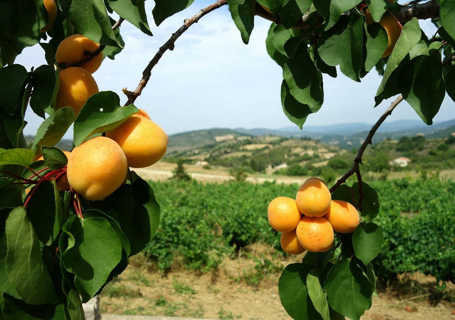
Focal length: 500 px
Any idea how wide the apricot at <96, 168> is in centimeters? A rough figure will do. Approx. 5 centimetres.
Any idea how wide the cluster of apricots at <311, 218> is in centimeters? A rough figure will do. Approx. 10 centimetres.
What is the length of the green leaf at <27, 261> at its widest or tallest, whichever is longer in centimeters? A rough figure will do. Approx. 8 centimetres.
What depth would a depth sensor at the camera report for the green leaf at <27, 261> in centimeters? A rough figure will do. Approx. 39 centimetres.
